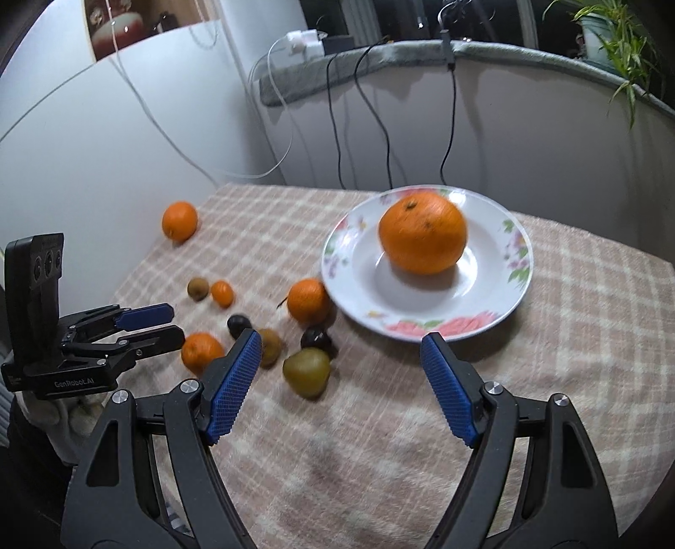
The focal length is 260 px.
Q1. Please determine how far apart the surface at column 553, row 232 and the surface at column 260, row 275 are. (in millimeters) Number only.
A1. 328

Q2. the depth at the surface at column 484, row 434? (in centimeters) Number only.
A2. 5.1

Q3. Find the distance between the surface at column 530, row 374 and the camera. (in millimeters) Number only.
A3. 134

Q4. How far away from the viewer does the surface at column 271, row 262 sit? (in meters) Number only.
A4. 0.285

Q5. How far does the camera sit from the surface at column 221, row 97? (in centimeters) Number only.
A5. 43.9

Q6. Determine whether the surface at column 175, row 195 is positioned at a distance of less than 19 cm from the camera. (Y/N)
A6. N

